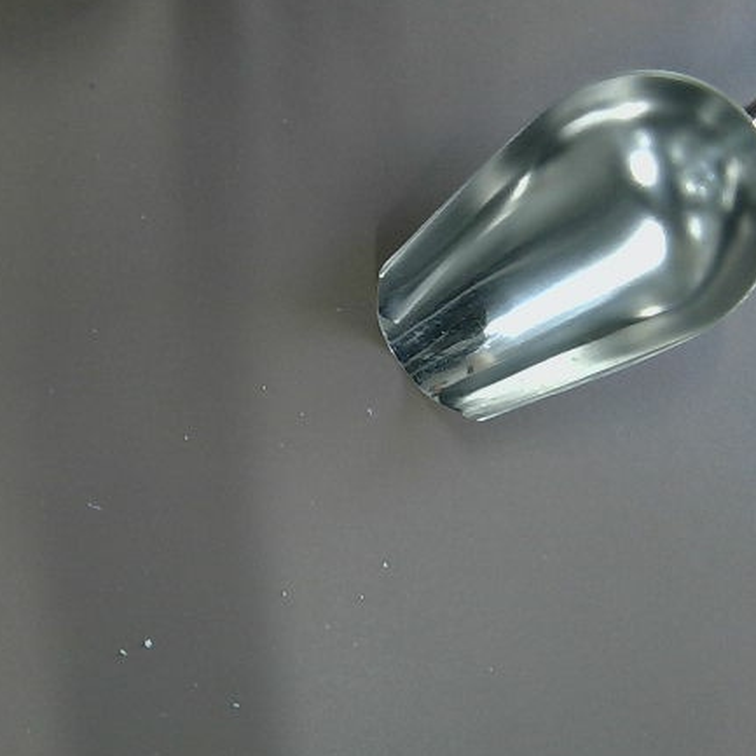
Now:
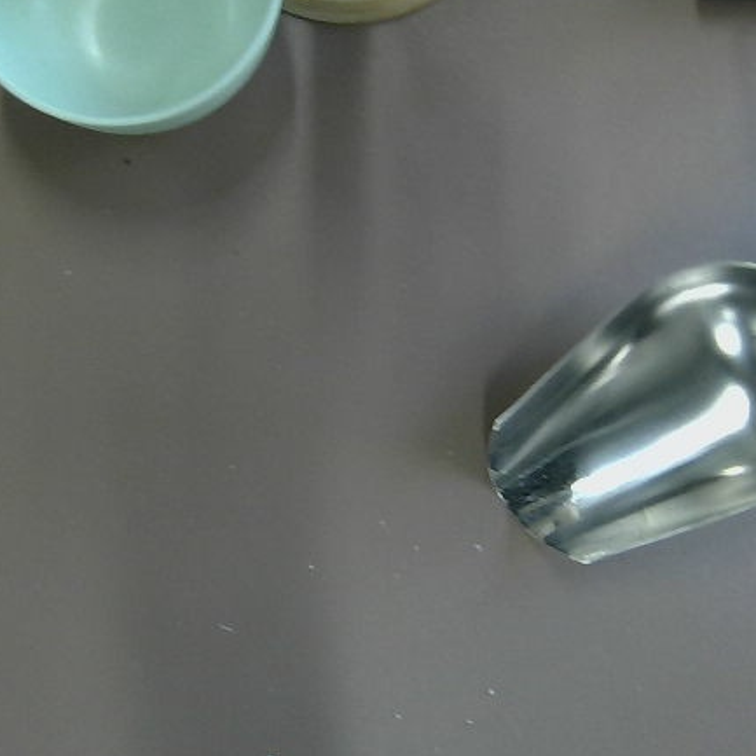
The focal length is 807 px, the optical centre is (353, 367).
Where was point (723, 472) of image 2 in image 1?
[637, 314]
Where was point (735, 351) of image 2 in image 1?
[651, 181]
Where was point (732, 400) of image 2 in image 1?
[647, 236]
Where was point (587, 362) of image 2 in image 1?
[485, 192]
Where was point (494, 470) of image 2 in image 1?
[385, 319]
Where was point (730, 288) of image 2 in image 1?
[647, 108]
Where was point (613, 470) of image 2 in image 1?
[515, 317]
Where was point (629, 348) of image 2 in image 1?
[532, 175]
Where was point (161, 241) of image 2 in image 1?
[4, 71]
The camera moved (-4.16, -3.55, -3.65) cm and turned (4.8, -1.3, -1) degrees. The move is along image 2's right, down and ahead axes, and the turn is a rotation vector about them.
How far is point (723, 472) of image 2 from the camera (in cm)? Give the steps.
In image 1: (637, 314)
Lens distortion: small
With the camera's turn undone = (637, 314) rotated by (-4.8, 1.3, 1) degrees = (658, 387)
Shift in y = 387 − 472 = -85 px
Pixels from centre = 387 − 367 = 20 px
Depth = (focal length × move down − pixels from centre × move ahead) ÷ shift = (807 × (-3.55) − 20 × (-3.65)) ÷ (-85) = (-2864.85 − (-73)) ÷ (-85) = -2791.85 ÷ (-85) = 32.8 cm
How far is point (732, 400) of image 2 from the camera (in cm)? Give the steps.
In image 1: (647, 236)
Lens distortion: small
With the camera's turn undone = (647, 236) rotated by (-4.8, 1.3, 1) degrees = (667, 309)
Shift in y = 309 − 400 = -91 px
Pixels from centre = 309 − 367 = -58 px
Depth = (focal length × move down − pixels from centre × move ahead) ÷ shift = (807 × (-3.55) − (-58) × (-3.65)) ÷ (-91) = (-2864.85 − 211.7) ÷ (-91) = -3076.55 ÷ (-91) = 33.8 cm
